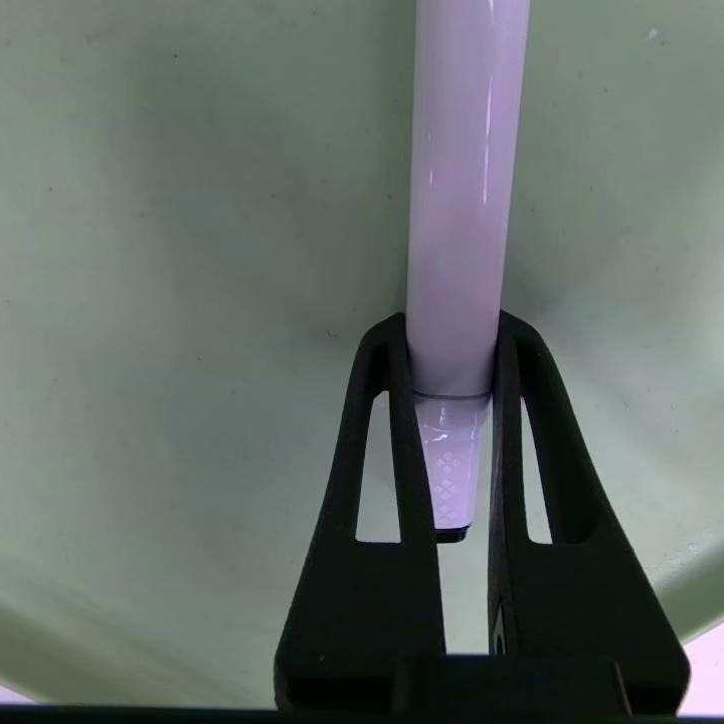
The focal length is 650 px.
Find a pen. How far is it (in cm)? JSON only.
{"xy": [457, 250], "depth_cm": 10.1}
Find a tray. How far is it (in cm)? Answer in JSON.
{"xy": [40, 352], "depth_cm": 11.6}
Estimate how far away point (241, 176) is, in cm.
10.4
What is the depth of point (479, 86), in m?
0.09
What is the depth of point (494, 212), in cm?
9.8
